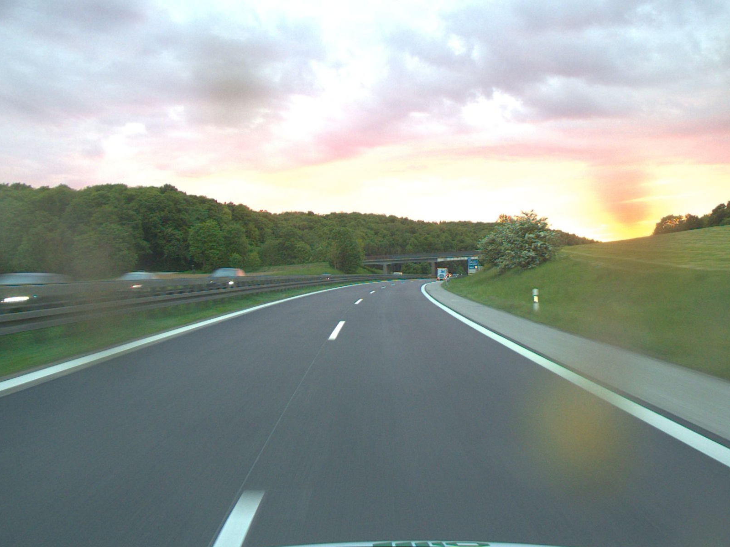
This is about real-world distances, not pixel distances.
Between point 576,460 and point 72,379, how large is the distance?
23.4 ft

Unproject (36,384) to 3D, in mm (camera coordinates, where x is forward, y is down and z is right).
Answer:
(9670, 1366, -4235)

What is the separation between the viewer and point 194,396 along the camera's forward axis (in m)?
8.99

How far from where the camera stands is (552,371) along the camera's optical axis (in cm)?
1119

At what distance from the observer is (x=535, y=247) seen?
56.5m

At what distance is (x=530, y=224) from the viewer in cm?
5664

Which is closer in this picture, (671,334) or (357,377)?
(357,377)

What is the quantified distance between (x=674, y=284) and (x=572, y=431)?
1767 centimetres

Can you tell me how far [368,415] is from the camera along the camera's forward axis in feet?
25.9

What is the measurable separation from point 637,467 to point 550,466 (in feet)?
2.15

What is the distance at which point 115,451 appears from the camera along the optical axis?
6.29m

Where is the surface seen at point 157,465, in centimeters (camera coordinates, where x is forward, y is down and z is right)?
(580, 142, -161)

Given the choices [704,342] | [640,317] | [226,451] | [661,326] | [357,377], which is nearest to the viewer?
[226,451]

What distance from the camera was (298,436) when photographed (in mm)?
6792

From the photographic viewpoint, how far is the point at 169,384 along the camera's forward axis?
32.4ft

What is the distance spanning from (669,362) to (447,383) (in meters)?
4.54

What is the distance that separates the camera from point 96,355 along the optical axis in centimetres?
1286

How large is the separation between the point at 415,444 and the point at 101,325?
1237 cm

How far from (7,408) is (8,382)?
2.00 m

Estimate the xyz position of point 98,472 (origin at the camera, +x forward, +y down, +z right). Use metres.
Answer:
(5.59, 1.42, -1.99)

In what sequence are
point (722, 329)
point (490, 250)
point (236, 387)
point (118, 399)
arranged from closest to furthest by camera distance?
point (118, 399) < point (236, 387) < point (722, 329) < point (490, 250)

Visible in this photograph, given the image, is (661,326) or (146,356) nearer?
(146,356)

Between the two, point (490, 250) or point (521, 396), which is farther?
point (490, 250)
